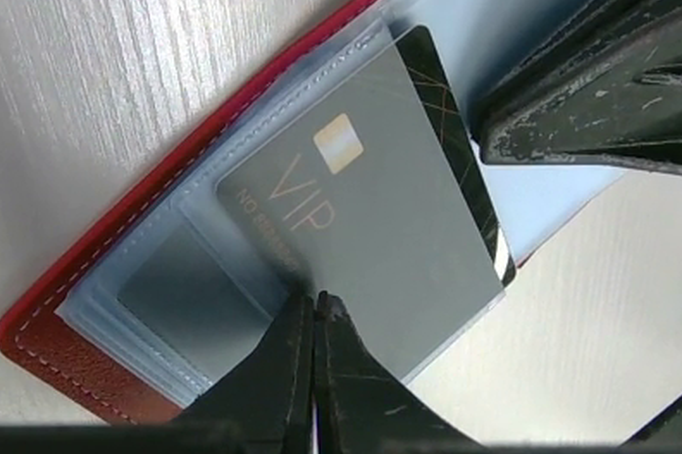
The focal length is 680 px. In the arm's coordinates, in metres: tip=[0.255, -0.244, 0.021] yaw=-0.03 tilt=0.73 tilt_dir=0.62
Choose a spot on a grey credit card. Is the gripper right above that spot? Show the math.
Grey credit card: pixel (360, 203)
Spot straight below the gripper: (284, 289)
Offset right in the image ≈ 0.014 m
Offset up in the image ≈ 0.022 m
Image right, in the arm's axes = (cos(yaw), sin(yaw)) = (cos(-0.03), sin(-0.03)) = (1.000, -0.030)
Image up, in the arm's axes = (-sin(yaw), cos(yaw)) = (0.030, 1.000)
Move = offset right × image right + offset up × image up = 0.014 × (1.000, -0.030) + 0.022 × (0.030, 1.000) = (0.015, 0.022) m
New position = tip + move = (0.255, -0.244) + (0.015, 0.022) = (0.270, -0.222) m
Length of the move = √(0.015² + 0.022²) = 0.027 m
Lined up (within 0.02 m)? 0.027 ≥ 0.02, so no
